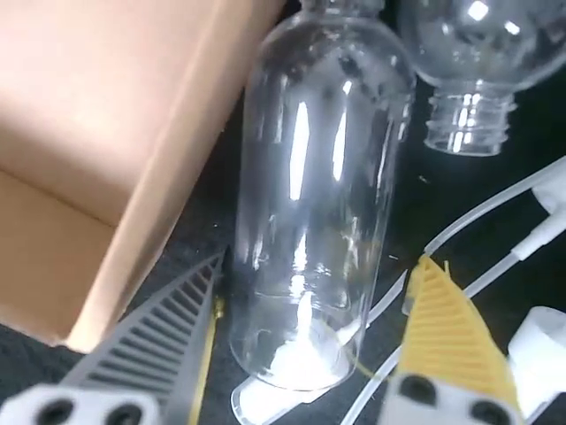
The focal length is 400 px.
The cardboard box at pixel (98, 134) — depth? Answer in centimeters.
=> Roughly 13.8 cm.
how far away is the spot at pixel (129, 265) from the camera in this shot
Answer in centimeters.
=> The depth is 9.0 cm.
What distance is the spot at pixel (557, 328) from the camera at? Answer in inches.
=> Looks like 5.3 in.
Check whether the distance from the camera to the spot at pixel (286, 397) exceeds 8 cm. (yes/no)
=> yes
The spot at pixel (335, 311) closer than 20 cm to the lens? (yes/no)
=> yes
